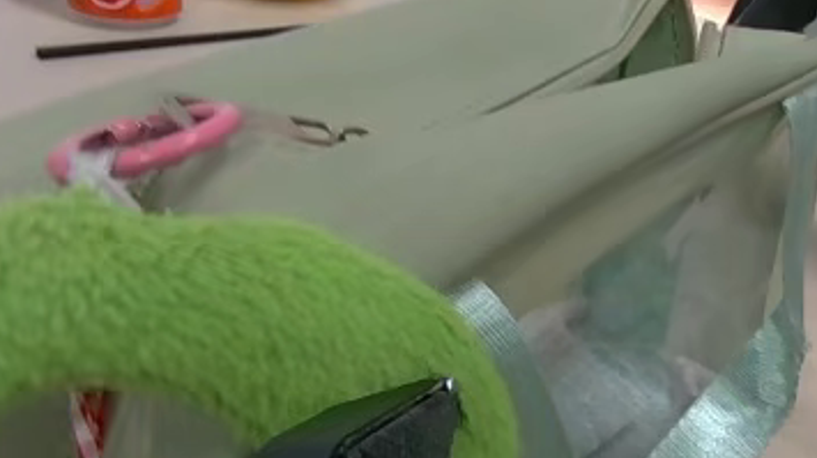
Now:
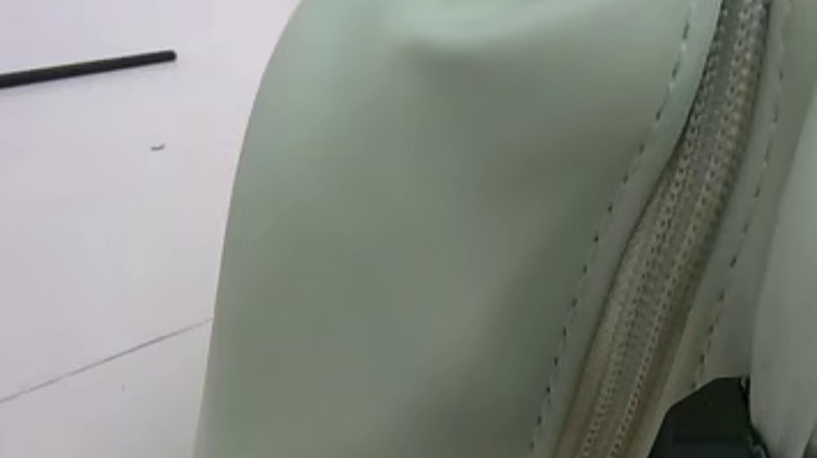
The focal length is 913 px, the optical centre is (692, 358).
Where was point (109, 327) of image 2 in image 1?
out of view
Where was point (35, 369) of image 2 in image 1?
out of view
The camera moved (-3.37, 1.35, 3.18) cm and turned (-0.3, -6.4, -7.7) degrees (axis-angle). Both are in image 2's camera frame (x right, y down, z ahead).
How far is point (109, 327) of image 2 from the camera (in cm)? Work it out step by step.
Same point in image 1: out of view, so can't triangulate
Depth ≈ 24.4 cm
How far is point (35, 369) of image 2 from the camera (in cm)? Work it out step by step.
Same point in image 1: out of view, so can't triangulate
Depth ≈ 22.8 cm
